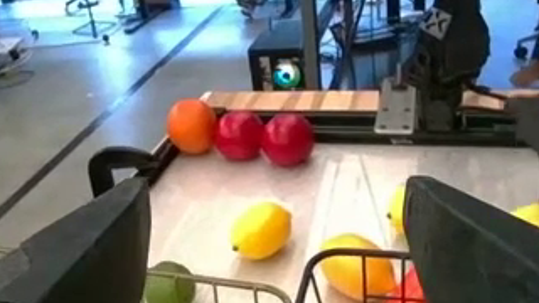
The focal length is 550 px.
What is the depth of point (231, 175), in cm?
72.8
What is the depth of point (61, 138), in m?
2.83
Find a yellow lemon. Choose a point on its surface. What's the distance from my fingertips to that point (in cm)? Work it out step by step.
Where the fingertips would meet: pixel (276, 204), depth ≈ 11.0 cm
Yellow lemon: pixel (263, 223), depth ≈ 55.3 cm
Ahead = object depth - fingertip depth = 55.3 - 11.0 = 44.3 cm
Right of the fingertips ≈ 2.8 cm
Down from the fingertips ≈ 9.6 cm
Straight-line distance = sqrt(ahead^2 + right^2 + down^2) = sqrt(44.3^2 + 2.8^2 + 9.6^2) = 45.4 cm
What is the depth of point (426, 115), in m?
0.73
